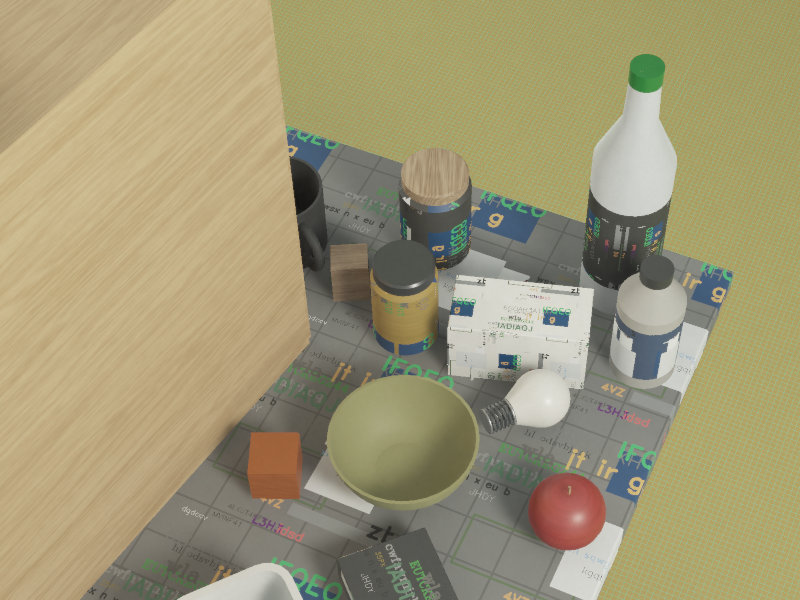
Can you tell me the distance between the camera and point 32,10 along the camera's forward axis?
107.7 cm

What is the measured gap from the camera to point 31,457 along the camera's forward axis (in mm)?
1191

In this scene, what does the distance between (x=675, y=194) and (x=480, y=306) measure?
1.176 meters

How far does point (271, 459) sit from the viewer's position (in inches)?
54.97

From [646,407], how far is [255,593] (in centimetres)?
41.2

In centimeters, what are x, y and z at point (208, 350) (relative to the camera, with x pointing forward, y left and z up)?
(135.6, 16.7, -4.4)

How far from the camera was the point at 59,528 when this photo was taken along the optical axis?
1.277 m

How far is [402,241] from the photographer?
4.796 ft

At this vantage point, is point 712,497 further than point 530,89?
No

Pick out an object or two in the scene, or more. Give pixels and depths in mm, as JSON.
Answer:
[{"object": "block", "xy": [275, 465], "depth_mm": 1392}, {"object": "bulb", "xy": [529, 403], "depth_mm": 1424}]

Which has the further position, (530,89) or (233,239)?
(530,89)

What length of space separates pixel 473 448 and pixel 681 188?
4.163 ft

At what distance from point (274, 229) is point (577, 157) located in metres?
1.327

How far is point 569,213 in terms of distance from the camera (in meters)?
2.534

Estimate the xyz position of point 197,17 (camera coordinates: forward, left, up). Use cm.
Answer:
(111.1, 14.4, 20.1)

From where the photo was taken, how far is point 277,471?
4.555 feet

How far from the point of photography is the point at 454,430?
4.704 ft

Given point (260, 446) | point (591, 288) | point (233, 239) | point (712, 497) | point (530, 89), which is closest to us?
point (233, 239)
